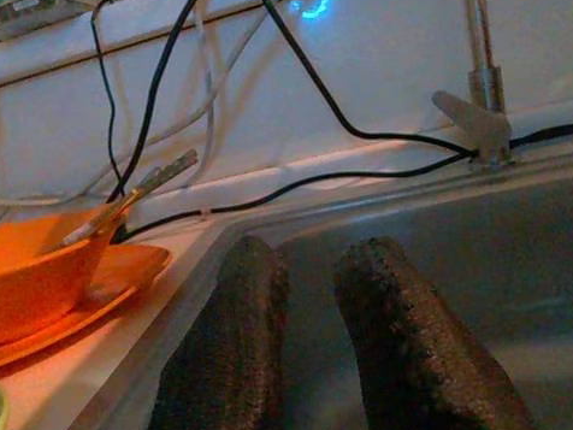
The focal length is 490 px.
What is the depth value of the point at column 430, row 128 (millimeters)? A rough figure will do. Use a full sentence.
The z-distance from the camera to the point at column 430, row 128 is 470 mm.
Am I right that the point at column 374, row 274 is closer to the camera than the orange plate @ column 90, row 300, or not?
Yes.
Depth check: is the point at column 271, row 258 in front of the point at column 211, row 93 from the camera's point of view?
Yes.
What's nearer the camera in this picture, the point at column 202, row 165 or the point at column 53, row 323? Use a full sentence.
For the point at column 202, row 165 versus the point at column 53, row 323, closer to the camera is the point at column 53, row 323.
